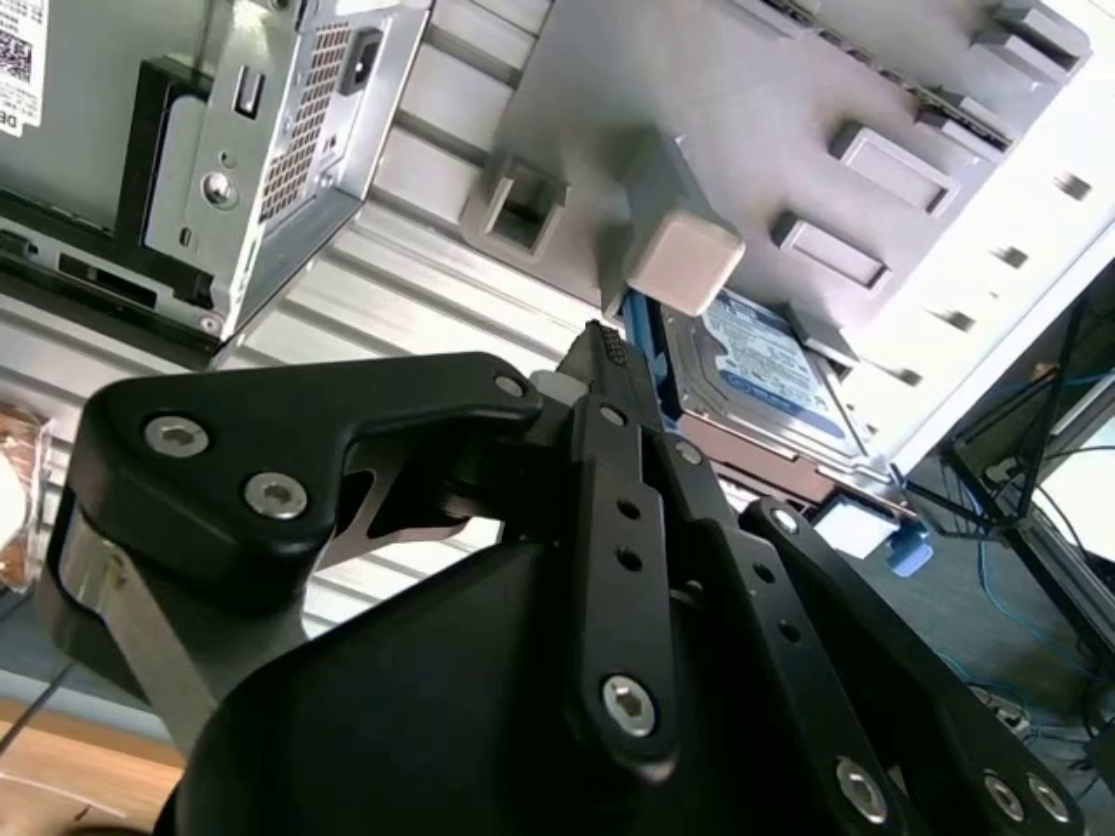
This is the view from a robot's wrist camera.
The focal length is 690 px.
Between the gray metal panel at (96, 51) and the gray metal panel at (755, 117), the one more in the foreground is the gray metal panel at (96, 51).
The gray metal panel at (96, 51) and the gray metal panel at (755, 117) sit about 25.5 cm from each other.
